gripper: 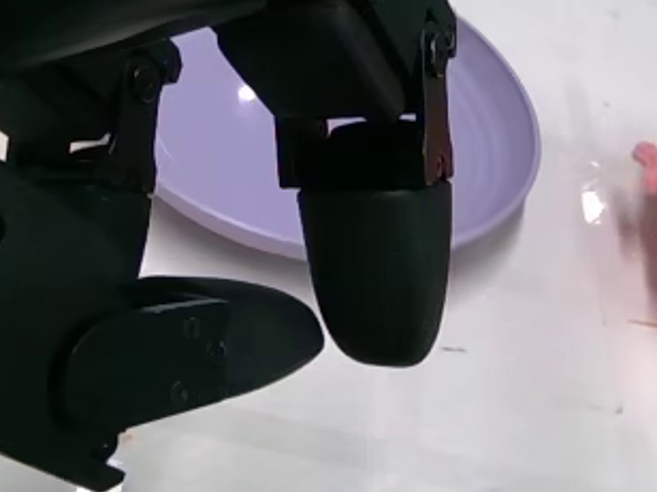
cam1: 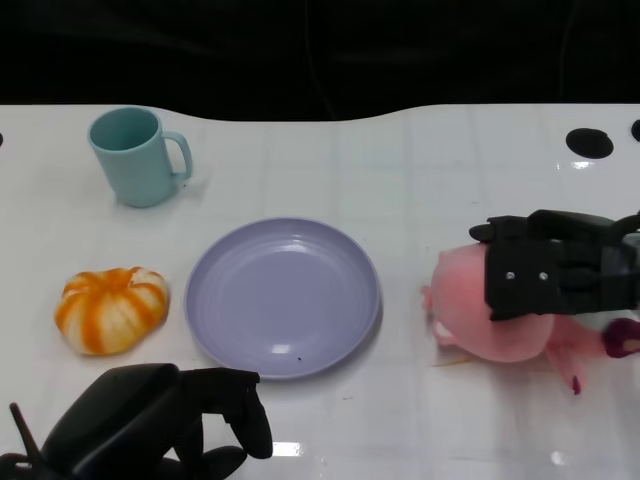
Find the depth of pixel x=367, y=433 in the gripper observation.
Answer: Maybe 26.0 cm.
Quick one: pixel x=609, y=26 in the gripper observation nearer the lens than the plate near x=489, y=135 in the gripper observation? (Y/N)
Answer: N
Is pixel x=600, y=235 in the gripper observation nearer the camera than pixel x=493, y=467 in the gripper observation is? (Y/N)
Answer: N
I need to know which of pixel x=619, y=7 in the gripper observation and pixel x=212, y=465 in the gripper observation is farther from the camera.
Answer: pixel x=619, y=7 in the gripper observation
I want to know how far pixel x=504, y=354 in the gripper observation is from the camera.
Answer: It's 29.3 cm away.
